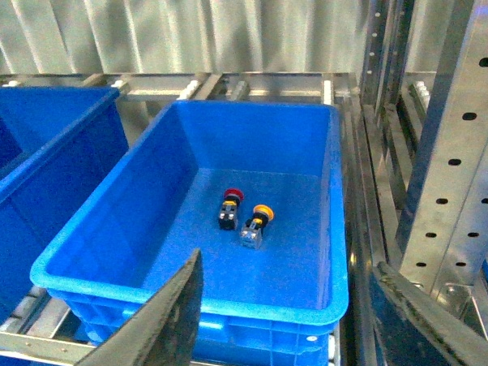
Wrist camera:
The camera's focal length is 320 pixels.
gap fingertips the large deep blue plastic box at (276, 298): 40.5 centimetres
